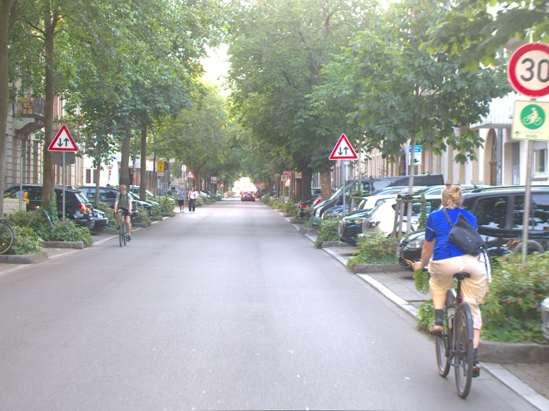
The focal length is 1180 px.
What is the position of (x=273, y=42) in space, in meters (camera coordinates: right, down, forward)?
(-0.01, -6.23, 45.06)

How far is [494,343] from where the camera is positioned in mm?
9123

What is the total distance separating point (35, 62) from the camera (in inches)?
1165

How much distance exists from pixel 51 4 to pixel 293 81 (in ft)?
69.5

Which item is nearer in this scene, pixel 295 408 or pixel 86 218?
pixel 295 408

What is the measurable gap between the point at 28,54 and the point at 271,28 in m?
17.1

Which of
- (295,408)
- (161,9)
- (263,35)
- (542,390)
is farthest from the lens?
(263,35)

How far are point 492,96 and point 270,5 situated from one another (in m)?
20.6

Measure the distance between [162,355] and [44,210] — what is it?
22.6 meters

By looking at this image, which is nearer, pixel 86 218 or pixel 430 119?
pixel 430 119

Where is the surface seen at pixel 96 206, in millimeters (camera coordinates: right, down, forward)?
(-5400, 37, 35685)

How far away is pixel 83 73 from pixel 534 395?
1074 inches

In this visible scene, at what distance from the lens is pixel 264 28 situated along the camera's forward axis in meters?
46.0

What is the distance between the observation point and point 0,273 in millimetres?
21481

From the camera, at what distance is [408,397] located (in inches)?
363

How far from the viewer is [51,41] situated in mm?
34151

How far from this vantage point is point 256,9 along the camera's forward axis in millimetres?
45743

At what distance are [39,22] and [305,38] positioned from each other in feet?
46.8

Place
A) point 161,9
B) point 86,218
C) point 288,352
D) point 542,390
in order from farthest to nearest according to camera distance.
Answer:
point 86,218, point 161,9, point 288,352, point 542,390

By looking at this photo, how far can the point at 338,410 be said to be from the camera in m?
8.60

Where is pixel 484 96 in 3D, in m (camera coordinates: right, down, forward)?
(4.24, -2.20, 23.67)

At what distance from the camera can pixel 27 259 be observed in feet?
79.4

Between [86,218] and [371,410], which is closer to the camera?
[371,410]
